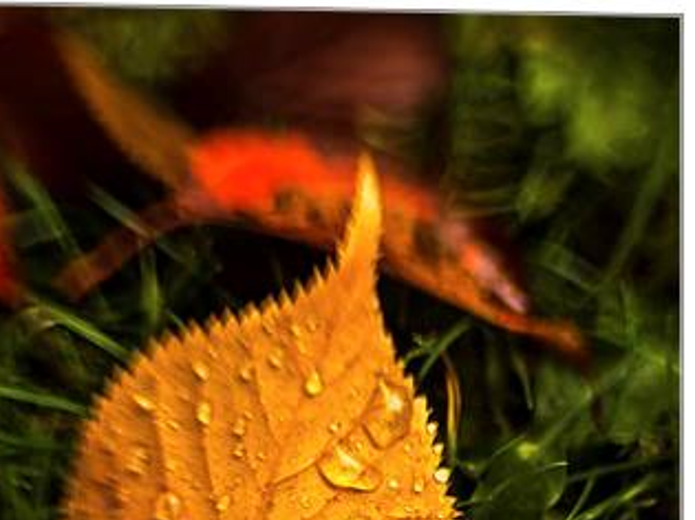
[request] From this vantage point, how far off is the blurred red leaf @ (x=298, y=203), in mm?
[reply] 421 mm, roughly.
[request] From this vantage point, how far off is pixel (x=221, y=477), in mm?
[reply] 420 mm, roughly.
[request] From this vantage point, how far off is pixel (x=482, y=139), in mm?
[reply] 427 mm, roughly.
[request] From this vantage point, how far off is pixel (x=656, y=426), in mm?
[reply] 434 mm, roughly.
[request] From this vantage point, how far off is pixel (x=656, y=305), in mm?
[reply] 434 mm, roughly.
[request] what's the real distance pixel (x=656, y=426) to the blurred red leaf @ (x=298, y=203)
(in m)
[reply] Around 0.054 m, point to point.
